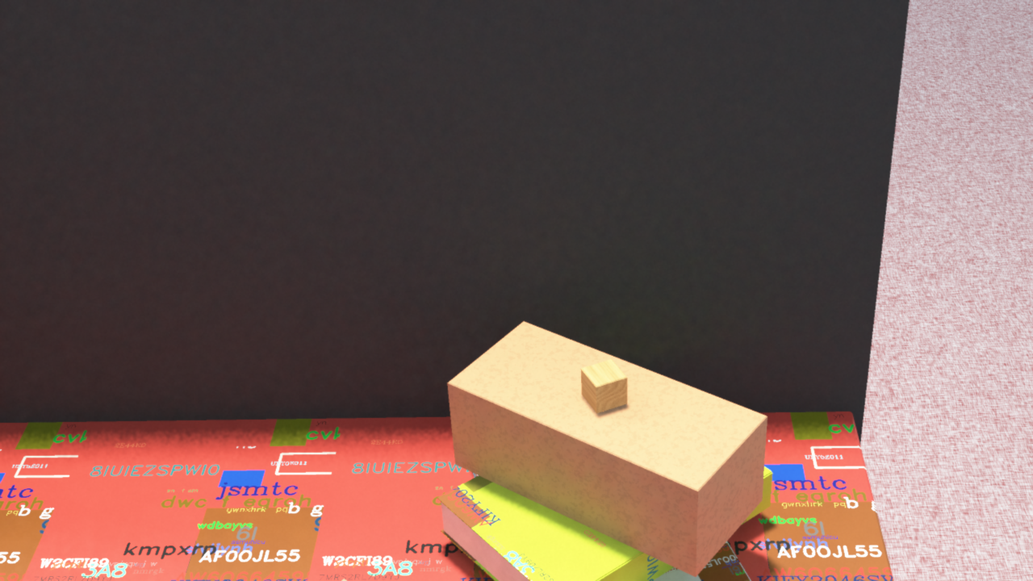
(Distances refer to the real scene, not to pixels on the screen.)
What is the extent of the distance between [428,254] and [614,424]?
23.4cm

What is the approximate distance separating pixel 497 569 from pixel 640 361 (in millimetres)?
245

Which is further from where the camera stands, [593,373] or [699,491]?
[593,373]

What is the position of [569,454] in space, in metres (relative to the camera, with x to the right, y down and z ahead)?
(0.039, 0.120, 1.044)

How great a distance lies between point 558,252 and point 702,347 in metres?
0.154

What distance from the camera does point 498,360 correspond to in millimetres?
1113

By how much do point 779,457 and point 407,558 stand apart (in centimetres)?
32.3

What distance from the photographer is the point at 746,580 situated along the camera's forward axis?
106.8cm

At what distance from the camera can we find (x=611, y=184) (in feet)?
3.711

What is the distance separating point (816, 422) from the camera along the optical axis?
1.238 m

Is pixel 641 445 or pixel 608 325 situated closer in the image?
pixel 641 445

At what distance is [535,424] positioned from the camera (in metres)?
1.051

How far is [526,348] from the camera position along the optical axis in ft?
3.688

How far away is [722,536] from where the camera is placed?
3.417ft

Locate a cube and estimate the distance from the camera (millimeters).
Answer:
(604, 386), 1040 millimeters

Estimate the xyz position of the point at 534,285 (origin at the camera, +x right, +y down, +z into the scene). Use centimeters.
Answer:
(1.5, -0.4, 118.7)

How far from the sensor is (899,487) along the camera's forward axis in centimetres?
239.1
